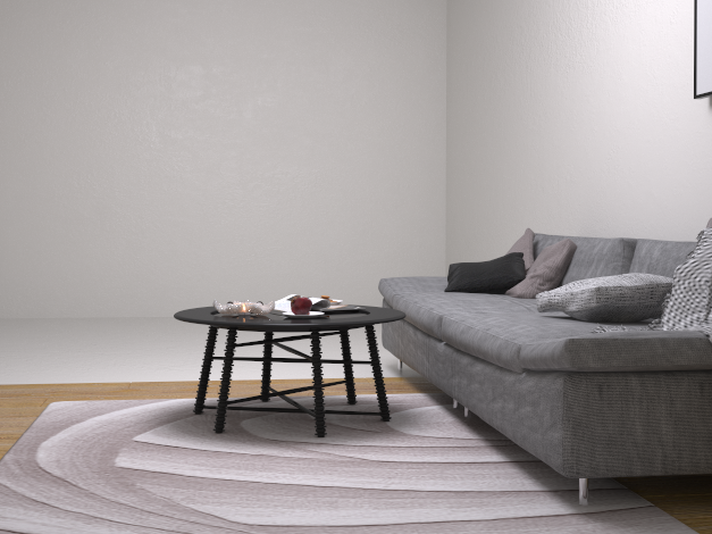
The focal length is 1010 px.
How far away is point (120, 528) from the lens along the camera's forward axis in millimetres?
2648

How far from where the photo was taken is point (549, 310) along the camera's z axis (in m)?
3.84

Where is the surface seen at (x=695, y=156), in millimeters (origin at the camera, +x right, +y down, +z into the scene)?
(1495, -488, 4412)

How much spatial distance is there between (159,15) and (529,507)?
6815 mm

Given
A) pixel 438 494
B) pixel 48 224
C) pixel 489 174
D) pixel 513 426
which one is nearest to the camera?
pixel 438 494

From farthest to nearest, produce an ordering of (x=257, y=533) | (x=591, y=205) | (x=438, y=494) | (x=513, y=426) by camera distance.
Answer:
(x=591, y=205), (x=513, y=426), (x=438, y=494), (x=257, y=533)

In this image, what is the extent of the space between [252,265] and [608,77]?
4.28 metres

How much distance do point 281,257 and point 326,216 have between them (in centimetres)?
54

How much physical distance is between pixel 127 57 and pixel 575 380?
6716mm

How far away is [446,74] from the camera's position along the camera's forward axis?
29.6ft

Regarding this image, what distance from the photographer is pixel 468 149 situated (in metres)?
8.28

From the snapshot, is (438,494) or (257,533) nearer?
(257,533)

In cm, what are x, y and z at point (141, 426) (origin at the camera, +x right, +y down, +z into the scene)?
(-84, 62, 396)

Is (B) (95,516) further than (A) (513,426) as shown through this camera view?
No

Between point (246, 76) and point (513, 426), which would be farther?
point (246, 76)

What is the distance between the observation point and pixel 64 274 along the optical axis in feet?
28.3

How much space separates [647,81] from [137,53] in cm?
509

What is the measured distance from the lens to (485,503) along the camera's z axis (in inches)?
114

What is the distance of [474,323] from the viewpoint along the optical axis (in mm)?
3845

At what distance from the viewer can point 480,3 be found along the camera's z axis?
787 cm

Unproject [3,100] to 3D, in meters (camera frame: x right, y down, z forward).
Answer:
(-2.99, -1.41, 8.49)

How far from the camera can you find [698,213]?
4.39m

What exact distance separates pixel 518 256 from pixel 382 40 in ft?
13.7
